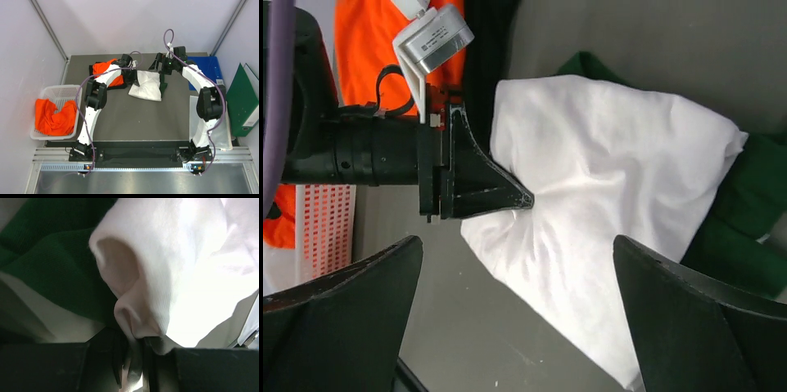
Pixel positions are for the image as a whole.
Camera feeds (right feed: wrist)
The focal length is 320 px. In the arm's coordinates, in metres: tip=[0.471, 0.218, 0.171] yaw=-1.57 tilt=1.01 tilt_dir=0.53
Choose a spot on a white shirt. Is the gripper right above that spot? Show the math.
White shirt: at (608, 179)
Spot straight below the gripper: (610, 220)
Error right in the image ≈ -0.005 m
Error up in the image ≈ 0.030 m
Image right, in the arm's axes = (cos(yaw), sin(yaw)) = (cos(-1.57), sin(-1.57)) = (0.001, -1.000)
Image up, in the arm's axes = (-sin(yaw), cos(yaw)) = (1.000, 0.001)
Move = error right × image right + error up × image up = -0.005 × (0.001, -1.000) + 0.030 × (1.000, 0.001) = (0.030, 0.005) m
New position = tip + move = (0.471, 0.218) + (0.030, 0.005) = (0.501, 0.223) m
Length of the move = √(0.030² + 0.005²) = 0.030 m
Lined up (within 0.02 m)? 0.030 ≥ 0.02, so no
